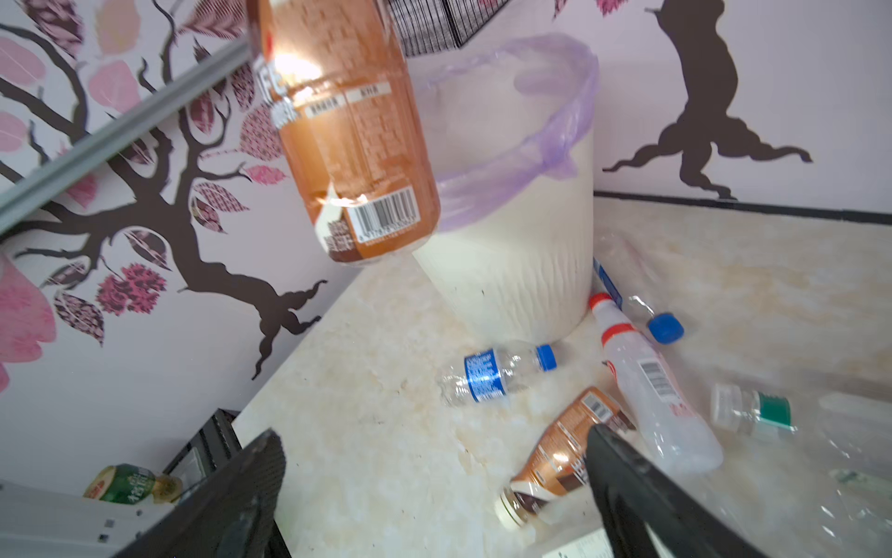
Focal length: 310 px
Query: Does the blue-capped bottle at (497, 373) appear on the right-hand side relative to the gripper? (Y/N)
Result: Y.
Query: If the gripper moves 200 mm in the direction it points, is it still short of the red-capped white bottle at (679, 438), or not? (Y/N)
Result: N.
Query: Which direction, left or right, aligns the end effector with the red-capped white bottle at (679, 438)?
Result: Right.
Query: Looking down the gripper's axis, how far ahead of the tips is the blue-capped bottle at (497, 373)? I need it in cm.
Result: 23 cm.
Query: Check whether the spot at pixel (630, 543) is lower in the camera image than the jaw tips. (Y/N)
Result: Y.
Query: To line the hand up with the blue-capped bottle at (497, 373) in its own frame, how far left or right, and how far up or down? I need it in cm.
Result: Right by 8 cm and down by 20 cm.
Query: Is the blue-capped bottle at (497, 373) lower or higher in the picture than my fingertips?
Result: Higher.
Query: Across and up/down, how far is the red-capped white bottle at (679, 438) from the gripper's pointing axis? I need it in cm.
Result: Right by 23 cm and down by 17 cm.
